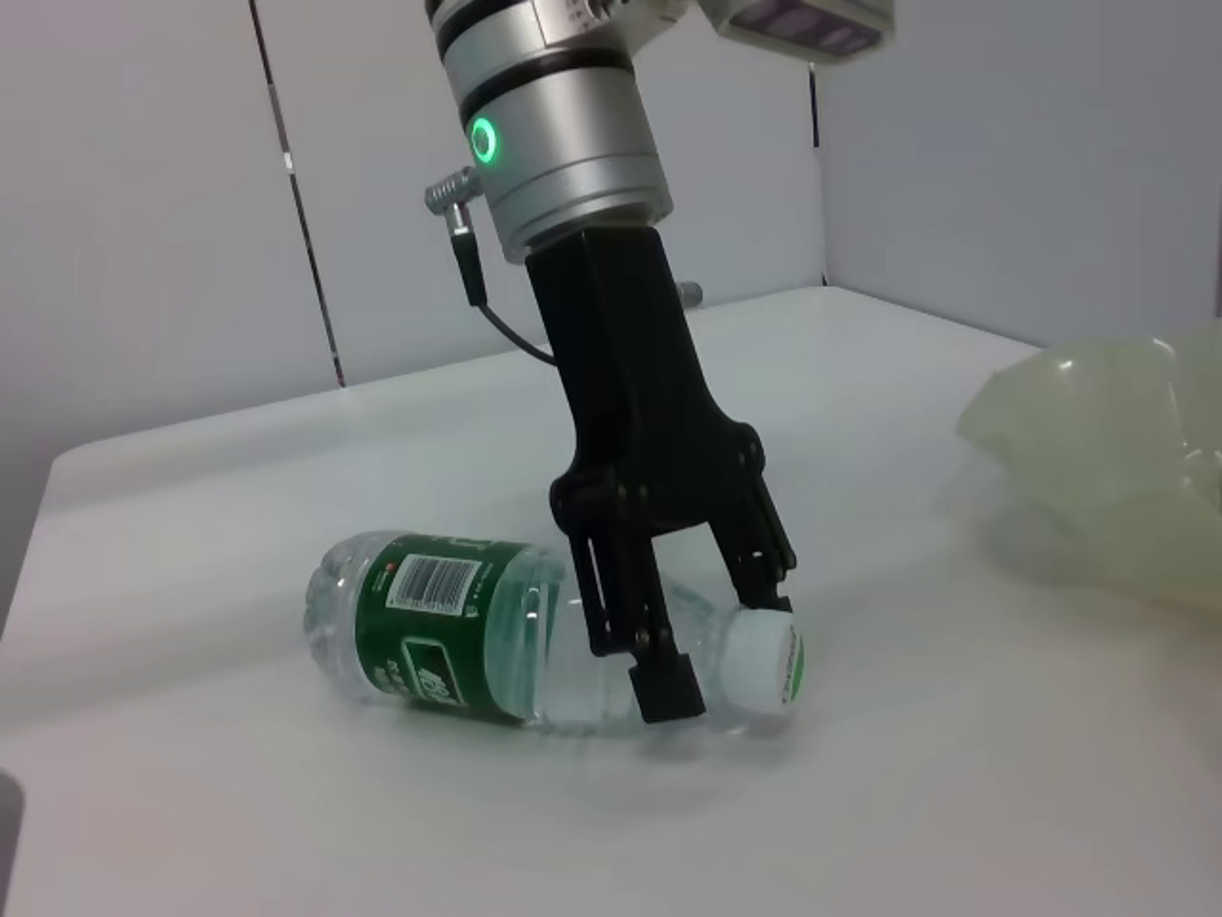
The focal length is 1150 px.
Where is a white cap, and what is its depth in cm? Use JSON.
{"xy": [766, 654], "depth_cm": 35.6}
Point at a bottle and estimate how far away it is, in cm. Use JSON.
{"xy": [461, 625], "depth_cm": 38.7}
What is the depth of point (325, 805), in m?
0.38
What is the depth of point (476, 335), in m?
0.89
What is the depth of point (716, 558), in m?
0.51
